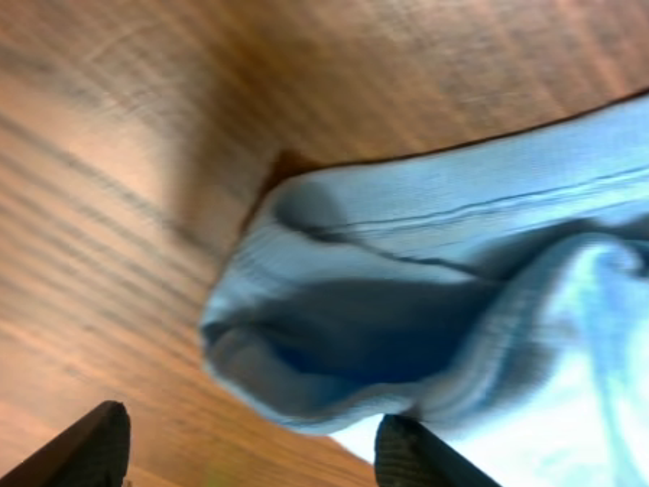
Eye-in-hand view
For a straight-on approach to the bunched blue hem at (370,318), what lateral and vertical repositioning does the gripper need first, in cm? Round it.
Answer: Right 3 cm, then up 1 cm
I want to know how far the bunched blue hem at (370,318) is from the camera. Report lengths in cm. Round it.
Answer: 11 cm
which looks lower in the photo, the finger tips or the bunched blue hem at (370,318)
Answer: The finger tips
